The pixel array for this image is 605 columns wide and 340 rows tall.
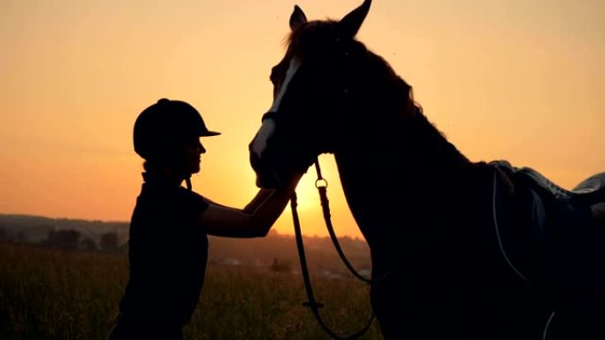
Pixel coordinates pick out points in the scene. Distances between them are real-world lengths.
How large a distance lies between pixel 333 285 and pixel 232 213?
11.1 meters

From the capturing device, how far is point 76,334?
6.84 metres

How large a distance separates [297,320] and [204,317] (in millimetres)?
1215

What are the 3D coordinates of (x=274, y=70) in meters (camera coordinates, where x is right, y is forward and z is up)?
(-0.16, 3.41, 0.56)

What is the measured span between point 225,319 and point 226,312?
0.75 meters

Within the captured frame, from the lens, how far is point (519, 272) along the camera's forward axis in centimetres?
299

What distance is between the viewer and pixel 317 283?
14.9m

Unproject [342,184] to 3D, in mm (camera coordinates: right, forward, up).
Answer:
(224, 3391, -79)

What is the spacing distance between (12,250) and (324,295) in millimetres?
11640

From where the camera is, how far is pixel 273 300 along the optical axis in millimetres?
10078

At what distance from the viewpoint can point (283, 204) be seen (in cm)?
351

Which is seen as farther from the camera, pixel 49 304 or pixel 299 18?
pixel 49 304

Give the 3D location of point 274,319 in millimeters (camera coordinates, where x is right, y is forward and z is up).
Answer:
(-376, 8211, -2016)

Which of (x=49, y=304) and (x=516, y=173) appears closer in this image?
(x=516, y=173)

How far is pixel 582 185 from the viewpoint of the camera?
3.72 metres

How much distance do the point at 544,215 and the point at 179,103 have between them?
2.11 m

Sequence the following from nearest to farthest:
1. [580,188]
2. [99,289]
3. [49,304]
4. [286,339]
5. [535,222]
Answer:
[535,222]
[580,188]
[286,339]
[49,304]
[99,289]

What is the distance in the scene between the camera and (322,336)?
7281 mm

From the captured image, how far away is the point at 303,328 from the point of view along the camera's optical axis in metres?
7.46

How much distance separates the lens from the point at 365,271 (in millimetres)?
62094

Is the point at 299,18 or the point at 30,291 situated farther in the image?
the point at 30,291

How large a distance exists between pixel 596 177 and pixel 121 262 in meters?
16.7

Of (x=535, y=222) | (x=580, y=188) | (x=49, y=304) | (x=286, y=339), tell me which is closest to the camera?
(x=535, y=222)
